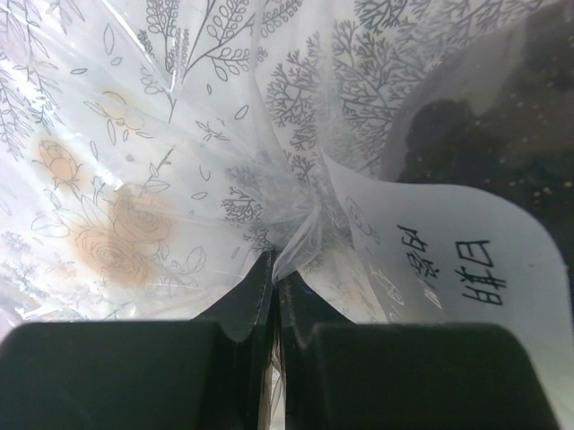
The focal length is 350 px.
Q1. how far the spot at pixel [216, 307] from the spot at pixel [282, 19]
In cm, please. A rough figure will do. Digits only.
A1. 8

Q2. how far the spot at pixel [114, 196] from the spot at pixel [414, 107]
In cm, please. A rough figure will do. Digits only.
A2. 12

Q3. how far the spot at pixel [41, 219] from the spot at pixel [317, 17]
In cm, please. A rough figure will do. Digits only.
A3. 16

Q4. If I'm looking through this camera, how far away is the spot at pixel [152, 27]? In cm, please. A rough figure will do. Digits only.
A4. 10

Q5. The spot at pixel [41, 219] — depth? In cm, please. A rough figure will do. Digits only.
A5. 17

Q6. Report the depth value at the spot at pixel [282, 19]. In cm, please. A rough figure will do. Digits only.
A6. 9

